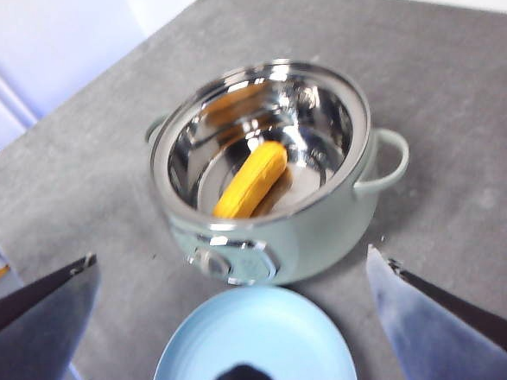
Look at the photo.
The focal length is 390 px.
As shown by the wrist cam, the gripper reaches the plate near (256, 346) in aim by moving down.
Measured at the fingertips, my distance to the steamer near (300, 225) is 22 cm.
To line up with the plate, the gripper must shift right.
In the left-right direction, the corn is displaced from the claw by 2 cm to the right.
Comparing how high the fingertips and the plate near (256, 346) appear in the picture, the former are higher.
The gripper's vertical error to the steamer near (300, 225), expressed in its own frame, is 8 cm down.
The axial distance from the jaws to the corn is 30 cm.
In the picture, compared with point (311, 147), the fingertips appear lower.
